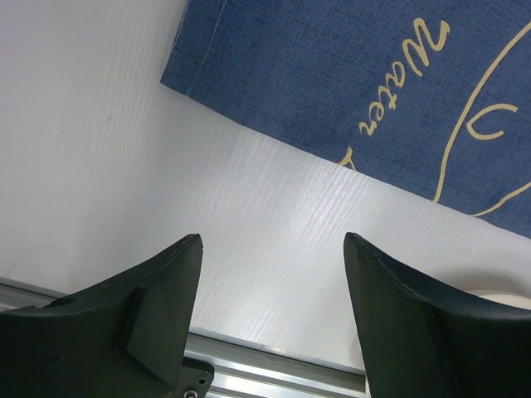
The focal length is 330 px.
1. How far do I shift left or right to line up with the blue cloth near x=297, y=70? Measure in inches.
right: 0.6
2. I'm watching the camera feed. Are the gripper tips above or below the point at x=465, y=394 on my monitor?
above
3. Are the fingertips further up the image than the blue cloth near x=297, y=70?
no
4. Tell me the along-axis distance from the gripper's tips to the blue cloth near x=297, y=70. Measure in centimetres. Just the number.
12.4
